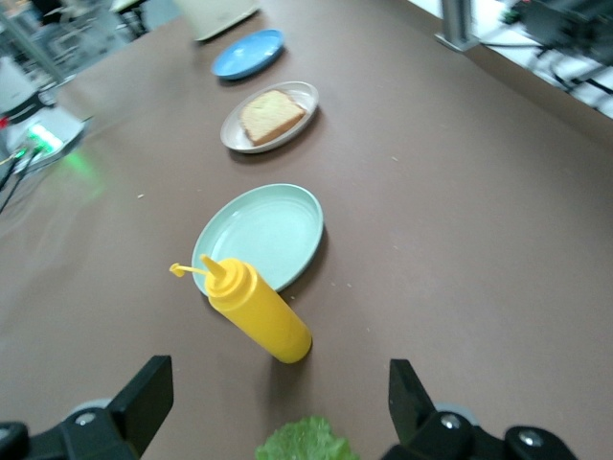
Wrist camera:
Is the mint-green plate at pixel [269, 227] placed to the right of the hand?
No.

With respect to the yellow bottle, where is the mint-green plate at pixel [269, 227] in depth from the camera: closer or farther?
farther

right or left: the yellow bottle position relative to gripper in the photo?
left

